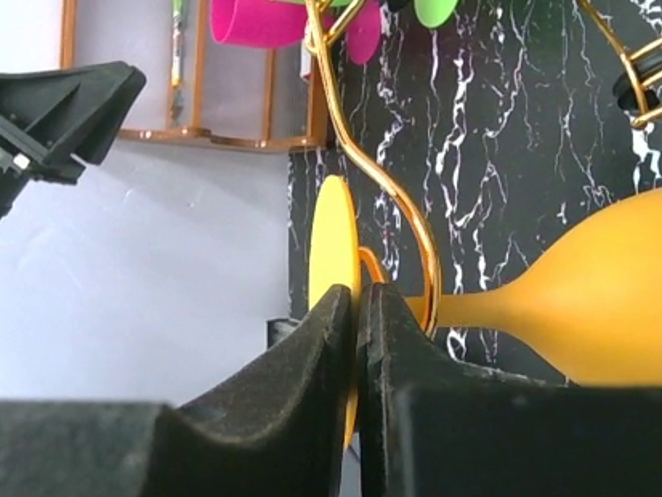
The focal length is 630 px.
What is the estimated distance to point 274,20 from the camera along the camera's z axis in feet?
2.06

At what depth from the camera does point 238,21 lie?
607mm

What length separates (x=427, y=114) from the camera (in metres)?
0.61

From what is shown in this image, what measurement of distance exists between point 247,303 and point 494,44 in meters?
0.55

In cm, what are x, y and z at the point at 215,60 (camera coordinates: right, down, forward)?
(-15.7, -25.9, 87.4)

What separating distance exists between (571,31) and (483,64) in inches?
3.83

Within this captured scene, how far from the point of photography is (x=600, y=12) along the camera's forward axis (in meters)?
0.42

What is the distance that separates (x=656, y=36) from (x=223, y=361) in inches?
28.31

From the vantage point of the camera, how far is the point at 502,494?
32mm

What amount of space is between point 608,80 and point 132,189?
63.4 centimetres

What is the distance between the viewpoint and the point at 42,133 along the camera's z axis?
43.0 cm

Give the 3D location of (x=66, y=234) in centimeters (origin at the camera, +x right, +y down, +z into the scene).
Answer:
(-33.2, -1.8, 83.0)

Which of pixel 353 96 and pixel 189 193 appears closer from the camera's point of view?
pixel 353 96

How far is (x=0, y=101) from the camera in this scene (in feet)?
1.41

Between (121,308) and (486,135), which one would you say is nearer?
(486,135)

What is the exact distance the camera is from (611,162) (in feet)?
1.37

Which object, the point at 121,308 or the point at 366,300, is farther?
the point at 121,308
